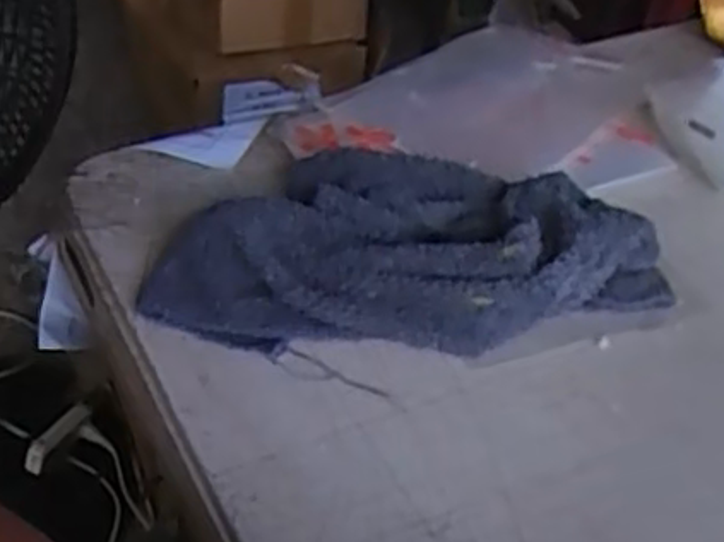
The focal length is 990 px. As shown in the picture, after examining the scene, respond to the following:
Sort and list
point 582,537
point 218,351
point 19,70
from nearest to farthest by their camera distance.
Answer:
1. point 582,537
2. point 218,351
3. point 19,70

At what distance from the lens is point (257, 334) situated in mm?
428

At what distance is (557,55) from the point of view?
612 mm

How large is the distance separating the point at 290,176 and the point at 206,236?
0.243ft

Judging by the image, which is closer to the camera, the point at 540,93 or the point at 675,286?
the point at 675,286

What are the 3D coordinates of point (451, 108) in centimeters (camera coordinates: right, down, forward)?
(4.6, -8.9, 55.2)

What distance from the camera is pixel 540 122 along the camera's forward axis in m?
0.556

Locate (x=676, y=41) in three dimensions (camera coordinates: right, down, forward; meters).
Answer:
(0.199, -0.148, 0.678)

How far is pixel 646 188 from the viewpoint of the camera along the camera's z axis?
1.794 feet

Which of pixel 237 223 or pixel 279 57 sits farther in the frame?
pixel 279 57

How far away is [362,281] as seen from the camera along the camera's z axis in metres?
0.431

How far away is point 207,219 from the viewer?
45.9 cm

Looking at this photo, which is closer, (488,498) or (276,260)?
(488,498)

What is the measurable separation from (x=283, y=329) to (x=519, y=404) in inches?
4.05

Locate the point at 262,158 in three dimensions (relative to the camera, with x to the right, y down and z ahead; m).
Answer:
(-0.055, -0.062, 0.539)

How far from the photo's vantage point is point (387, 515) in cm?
37.1

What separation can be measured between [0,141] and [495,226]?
522mm

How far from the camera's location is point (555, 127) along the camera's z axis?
1.822 feet

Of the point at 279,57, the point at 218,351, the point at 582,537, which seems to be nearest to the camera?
the point at 582,537

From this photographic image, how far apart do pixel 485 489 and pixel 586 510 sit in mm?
38

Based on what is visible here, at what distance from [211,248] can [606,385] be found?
0.591 ft

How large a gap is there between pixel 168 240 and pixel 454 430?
16.1 centimetres

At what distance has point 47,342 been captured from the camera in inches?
19.76
